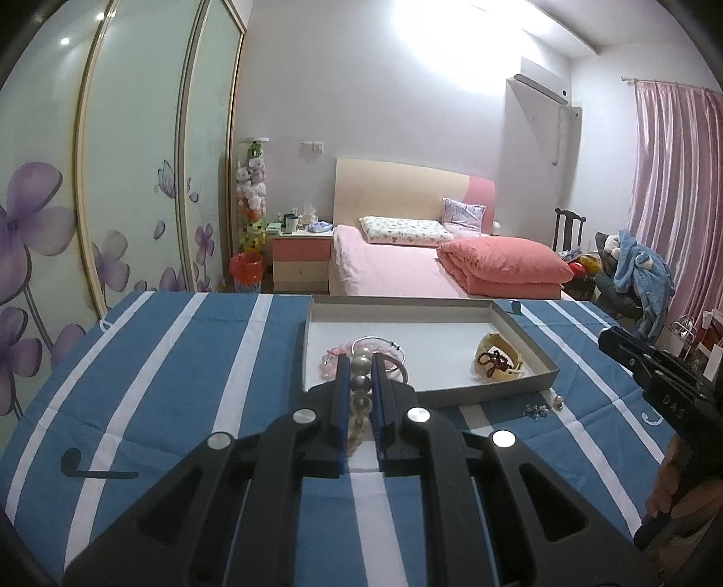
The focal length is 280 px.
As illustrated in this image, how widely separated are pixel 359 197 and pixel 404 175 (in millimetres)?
419

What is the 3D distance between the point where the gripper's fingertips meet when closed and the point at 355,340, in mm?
260

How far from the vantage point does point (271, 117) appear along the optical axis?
1802 millimetres

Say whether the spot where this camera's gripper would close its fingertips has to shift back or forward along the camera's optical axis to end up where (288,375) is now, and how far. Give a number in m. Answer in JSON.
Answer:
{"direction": "forward", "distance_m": 0.181}

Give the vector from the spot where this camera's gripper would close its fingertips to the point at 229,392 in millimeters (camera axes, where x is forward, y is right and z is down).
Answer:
(141, -146, 75)

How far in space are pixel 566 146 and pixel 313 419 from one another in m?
3.632

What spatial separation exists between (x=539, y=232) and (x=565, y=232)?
46.6 cm

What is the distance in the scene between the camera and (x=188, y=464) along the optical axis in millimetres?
54

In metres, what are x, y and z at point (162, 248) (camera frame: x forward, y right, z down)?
(1.108, -0.980, -0.228)

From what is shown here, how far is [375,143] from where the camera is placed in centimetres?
203.1

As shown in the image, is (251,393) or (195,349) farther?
(195,349)

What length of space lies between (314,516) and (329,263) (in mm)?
1921

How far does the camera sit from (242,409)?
254 millimetres

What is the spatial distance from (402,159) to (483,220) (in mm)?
914

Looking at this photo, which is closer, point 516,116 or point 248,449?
point 248,449

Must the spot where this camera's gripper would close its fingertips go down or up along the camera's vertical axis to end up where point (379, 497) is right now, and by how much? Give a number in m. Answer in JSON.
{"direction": "down", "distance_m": 0.133}

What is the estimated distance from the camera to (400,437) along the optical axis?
75mm

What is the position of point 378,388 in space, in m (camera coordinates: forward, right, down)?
(0.100, 0.007, 0.035)

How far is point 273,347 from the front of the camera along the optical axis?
14.05 inches

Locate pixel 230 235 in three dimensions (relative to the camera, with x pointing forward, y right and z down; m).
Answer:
(2.099, -1.083, -0.489)

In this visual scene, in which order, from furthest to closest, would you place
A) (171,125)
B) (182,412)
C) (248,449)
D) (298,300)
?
(171,125)
(298,300)
(182,412)
(248,449)

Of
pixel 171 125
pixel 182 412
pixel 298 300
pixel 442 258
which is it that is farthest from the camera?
pixel 442 258

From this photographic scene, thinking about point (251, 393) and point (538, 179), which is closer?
point (251, 393)

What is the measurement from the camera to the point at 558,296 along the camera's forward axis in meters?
1.333

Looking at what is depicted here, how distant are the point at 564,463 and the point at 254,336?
42.8cm

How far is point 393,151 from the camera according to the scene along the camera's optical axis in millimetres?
2076

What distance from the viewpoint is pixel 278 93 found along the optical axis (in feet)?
5.646
